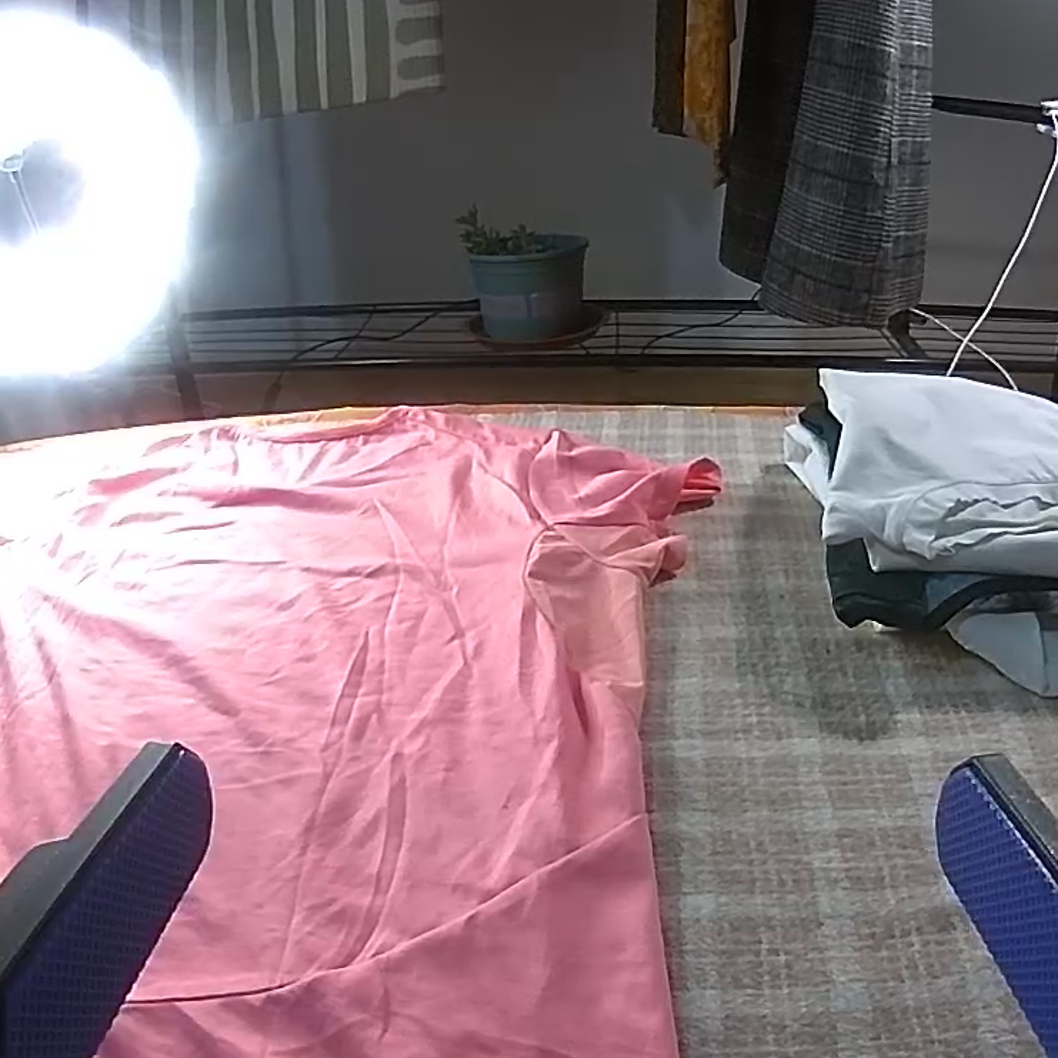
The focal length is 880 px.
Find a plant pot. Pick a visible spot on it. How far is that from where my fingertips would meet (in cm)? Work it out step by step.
Where the fingertips would meet: at (571, 735), depth ≈ 12.9 cm
Plant pot: at (530, 297), depth ≈ 102.7 cm
Ahead = object depth − fingertip depth = 102.7 − 12.9 = 89.8 cm
Right of the fingertips ≈ -4.1 cm
Down from the fingertips ≈ -26.8 cm
Straight-line distance = √(ahead² + right² + down²) = √(89.8² + (-4.1)² + (-26.8)²) = 93.8 cm
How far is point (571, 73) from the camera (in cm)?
139.5
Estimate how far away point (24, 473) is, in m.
0.624
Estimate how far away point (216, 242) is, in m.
1.569
